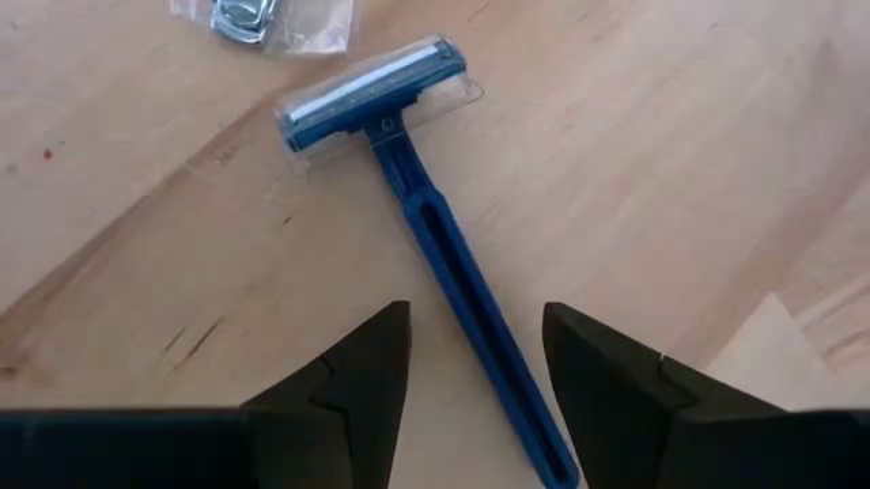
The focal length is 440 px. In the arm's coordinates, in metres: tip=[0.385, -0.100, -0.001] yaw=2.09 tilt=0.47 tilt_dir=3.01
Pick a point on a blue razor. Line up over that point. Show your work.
Blue razor: at (408, 177)
Where the gripper would land: (479, 325)
Error right in the picture ≈ -0.019 m
Error up in the picture ≈ 0.036 m
Picture right, in the arm's axes = (cos(yaw), sin(yaw)) = (cos(2.09), sin(2.09)) = (-0.496, 0.868)
Picture up, in the arm's axes = (-sin(yaw), cos(yaw)) = (-0.868, -0.496)
Move = error right × picture right + error up × picture up = -0.019 × (-0.496, 0.868) + 0.036 × (-0.868, -0.496) = (-0.022, -0.034) m
Target = tip + move = (0.385, -0.100) + (-0.022, -0.034) = (0.363, -0.134) m
Length of the move = √((-0.022)² + (-0.034)²) = 0.040 m
Lined up already (within 0.02 m)? 0.040 ≥ 0.02, so no
